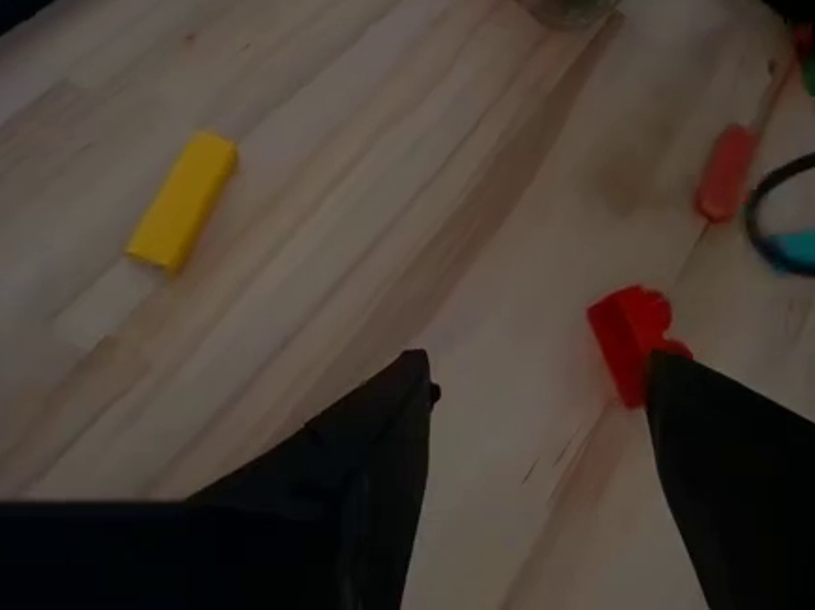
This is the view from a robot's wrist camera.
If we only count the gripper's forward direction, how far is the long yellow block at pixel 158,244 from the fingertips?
About 7 inches, forward only.
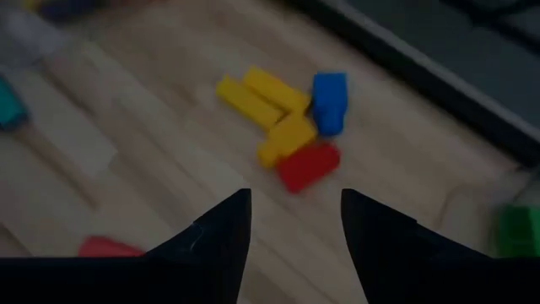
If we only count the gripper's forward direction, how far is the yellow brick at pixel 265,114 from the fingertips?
About 7 inches, forward only.
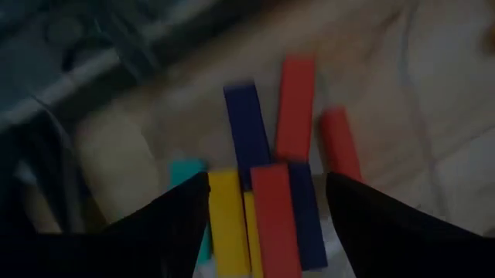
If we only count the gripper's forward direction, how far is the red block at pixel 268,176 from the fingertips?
About 2 inches, forward only.
